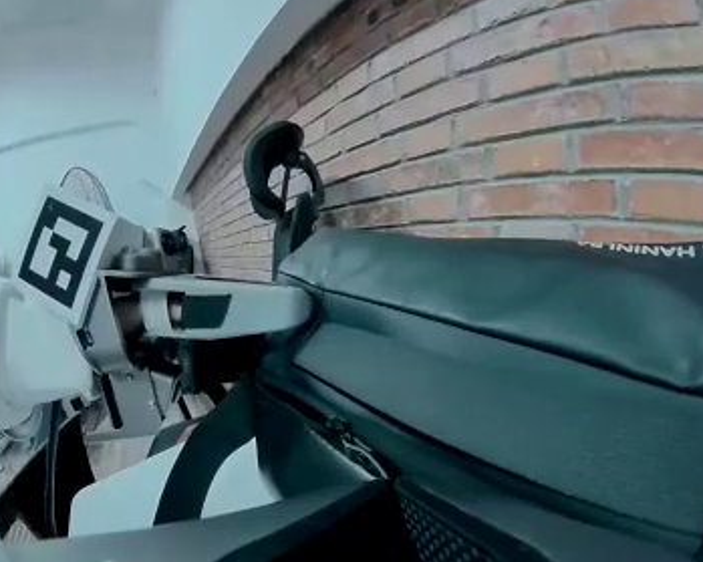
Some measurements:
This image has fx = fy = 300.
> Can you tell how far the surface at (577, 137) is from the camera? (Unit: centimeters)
The camera is 31.4 centimeters from the surface at (577, 137).
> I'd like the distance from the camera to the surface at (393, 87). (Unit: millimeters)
Estimated at 531 millimeters.
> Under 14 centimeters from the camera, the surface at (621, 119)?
Nope
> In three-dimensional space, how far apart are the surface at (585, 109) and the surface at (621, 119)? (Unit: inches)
It comes to 1.9 inches.
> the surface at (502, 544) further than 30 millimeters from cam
Yep
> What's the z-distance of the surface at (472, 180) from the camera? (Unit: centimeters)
Depth: 45.2 centimeters.
